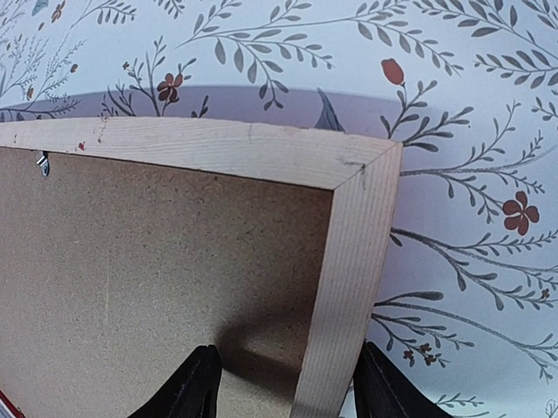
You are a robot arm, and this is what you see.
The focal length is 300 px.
estimated depth of pixel column 101, row 287 (centimeters): 11.4
pixel column 135, row 403 depth estimate (centimeters): 11.5
Euclidean pixel column 101, row 287–pixel column 135, row 403 (centimeters): 6.3
distant one of pixel column 339, row 236, pixel column 261, row 108: pixel column 261, row 108
